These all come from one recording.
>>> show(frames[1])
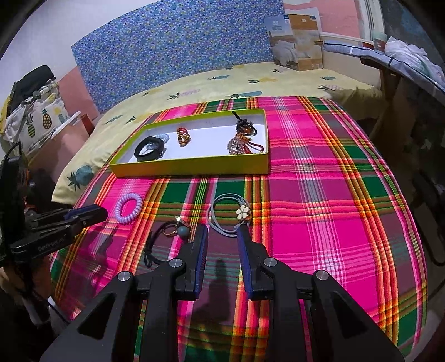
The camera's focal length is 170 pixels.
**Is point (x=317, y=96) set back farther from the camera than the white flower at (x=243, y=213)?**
Yes

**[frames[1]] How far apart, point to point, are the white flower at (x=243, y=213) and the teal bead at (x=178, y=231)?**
2.8 inches

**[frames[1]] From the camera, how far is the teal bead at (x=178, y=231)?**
6.9 inches

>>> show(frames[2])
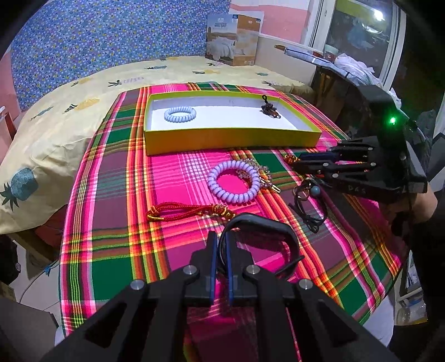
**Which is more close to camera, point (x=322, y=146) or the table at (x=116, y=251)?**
The table at (x=116, y=251)

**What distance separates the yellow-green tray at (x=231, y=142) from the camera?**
8.4 inches

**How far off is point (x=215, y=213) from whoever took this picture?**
6.1 inches

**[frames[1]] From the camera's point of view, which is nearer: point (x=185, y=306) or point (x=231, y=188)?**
Point (x=185, y=306)

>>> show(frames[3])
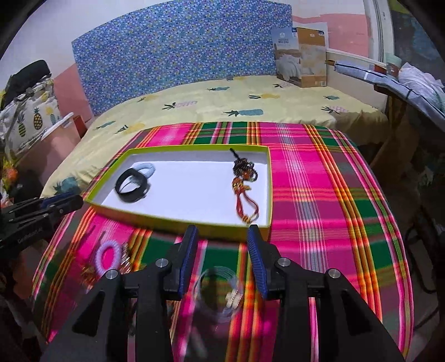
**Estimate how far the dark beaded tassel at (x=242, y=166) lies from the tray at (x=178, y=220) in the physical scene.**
5.1 inches

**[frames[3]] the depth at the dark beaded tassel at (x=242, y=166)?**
10.0 inches

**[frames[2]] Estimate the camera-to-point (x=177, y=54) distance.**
44.6 inches

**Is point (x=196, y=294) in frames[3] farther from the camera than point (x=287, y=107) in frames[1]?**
No

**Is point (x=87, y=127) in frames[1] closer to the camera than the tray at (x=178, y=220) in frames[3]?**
No

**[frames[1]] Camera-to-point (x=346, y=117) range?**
11.4 inches

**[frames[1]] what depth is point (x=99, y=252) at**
7.0 inches

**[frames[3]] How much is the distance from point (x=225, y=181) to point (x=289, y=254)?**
5.6 inches

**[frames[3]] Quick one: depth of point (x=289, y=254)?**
6.5 inches

